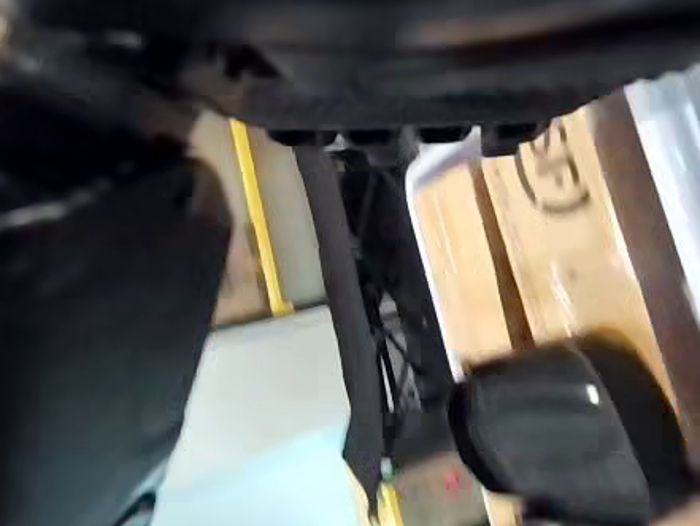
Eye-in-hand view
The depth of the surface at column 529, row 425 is 40 centimetres.
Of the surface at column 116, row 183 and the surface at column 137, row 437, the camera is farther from the surface at column 137, row 437.
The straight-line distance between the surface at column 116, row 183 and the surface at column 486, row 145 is 7 centimetres.
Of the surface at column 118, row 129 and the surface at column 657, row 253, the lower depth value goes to the surface at column 118, row 129.
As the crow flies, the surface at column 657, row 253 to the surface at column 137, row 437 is 32 centimetres.
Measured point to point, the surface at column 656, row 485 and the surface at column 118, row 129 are 36 centimetres apart.
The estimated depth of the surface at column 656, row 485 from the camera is 30 centimetres.
